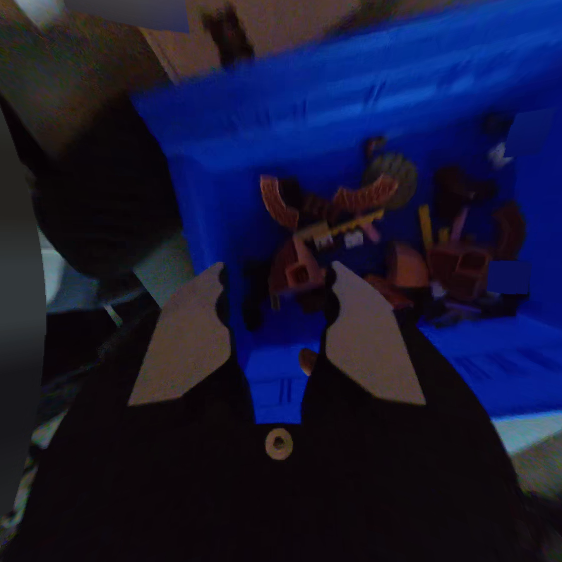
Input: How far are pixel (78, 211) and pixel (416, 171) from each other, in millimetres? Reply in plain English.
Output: The distance from pixel (78, 211) to pixel (416, 171) is 315 millimetres.
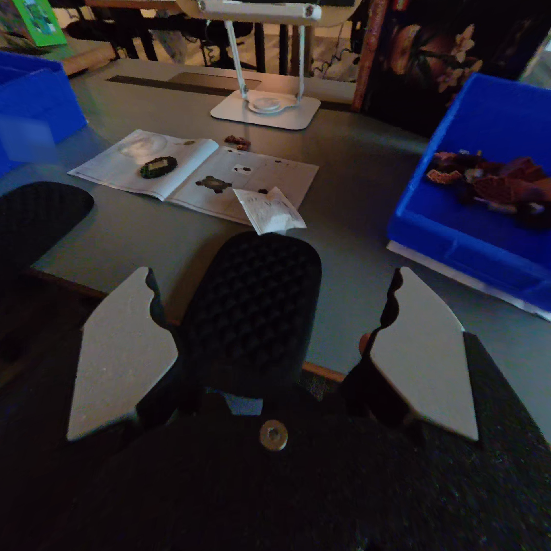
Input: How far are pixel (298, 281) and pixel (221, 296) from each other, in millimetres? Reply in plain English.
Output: The distance from pixel (298, 281) to pixel (221, 296) is 82 millimetres.
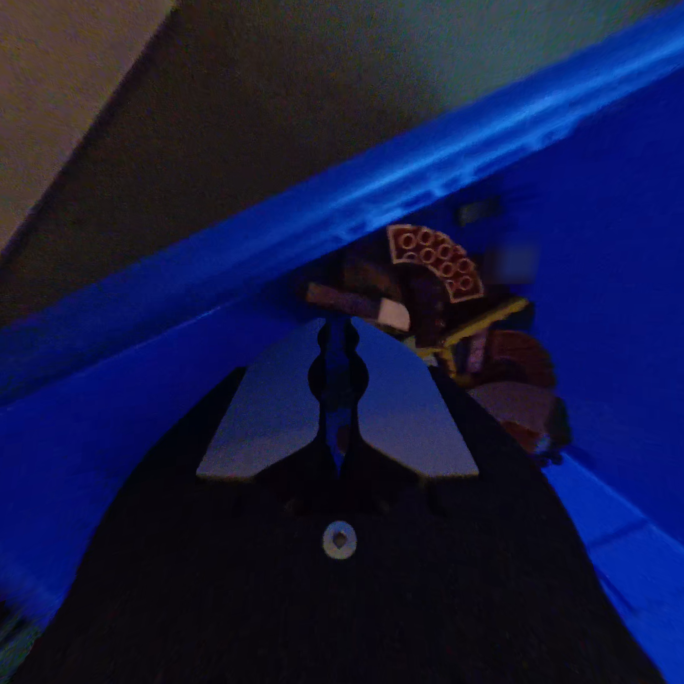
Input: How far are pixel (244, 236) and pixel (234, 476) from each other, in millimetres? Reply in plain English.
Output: The distance from pixel (244, 236) to pixel (234, 476) is 51 millimetres.
